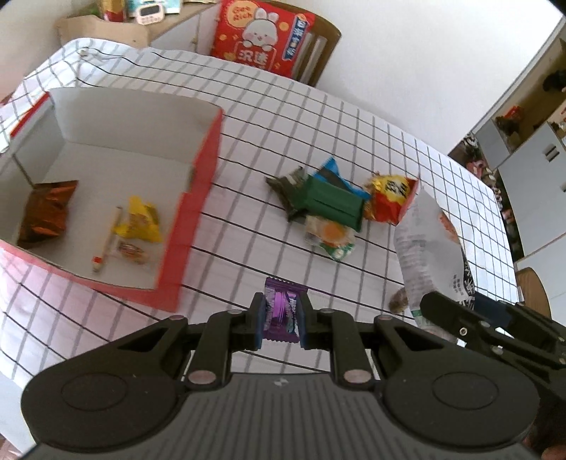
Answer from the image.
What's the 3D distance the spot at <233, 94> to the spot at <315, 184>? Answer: 259 millimeters
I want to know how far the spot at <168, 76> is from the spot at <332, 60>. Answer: 816 millimeters
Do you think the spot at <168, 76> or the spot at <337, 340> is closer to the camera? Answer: the spot at <337, 340>
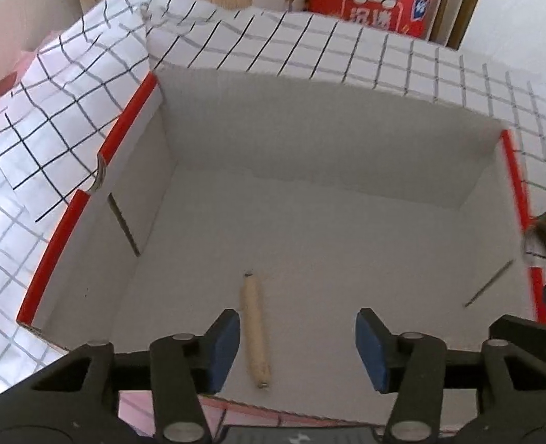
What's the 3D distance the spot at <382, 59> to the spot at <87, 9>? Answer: 534 millimeters
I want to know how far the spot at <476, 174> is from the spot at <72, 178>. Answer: 374 millimeters
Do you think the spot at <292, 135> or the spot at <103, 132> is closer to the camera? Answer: the spot at <292, 135>
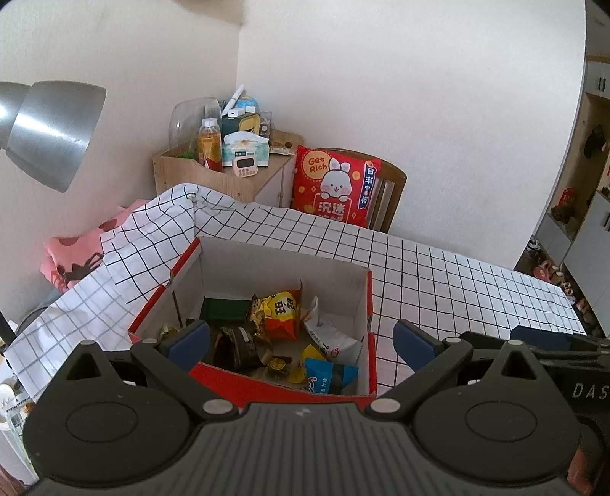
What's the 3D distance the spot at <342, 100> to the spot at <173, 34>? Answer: 737 millimeters
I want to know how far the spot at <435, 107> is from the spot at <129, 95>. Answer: 1119 millimeters
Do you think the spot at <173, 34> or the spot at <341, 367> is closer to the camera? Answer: the spot at <341, 367>
